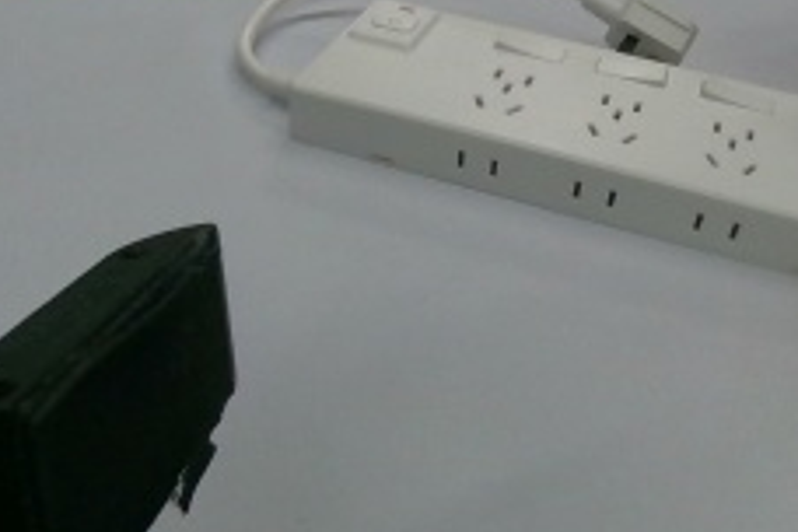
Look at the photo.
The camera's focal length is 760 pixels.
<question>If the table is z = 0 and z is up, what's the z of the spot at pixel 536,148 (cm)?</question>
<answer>Approximately 2.4 centimeters</answer>
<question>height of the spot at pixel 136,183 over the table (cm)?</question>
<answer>Approximately 0.0 centimeters</answer>
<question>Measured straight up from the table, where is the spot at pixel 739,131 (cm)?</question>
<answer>Approximately 2.5 centimeters</answer>
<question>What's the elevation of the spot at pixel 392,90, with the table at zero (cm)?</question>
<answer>Approximately 2.5 centimeters</answer>
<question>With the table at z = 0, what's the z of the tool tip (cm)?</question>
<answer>Approximately 10.2 centimeters</answer>
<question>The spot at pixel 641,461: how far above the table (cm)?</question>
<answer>Approximately 0.0 centimeters</answer>
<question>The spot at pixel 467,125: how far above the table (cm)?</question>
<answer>Approximately 2.5 centimeters</answer>
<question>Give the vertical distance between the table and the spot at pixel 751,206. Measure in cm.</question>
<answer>Approximately 2.3 centimeters</answer>
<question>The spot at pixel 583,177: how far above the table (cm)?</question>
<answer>Approximately 1.7 centimeters</answer>
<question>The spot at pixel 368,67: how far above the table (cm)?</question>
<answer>Approximately 2.5 centimeters</answer>
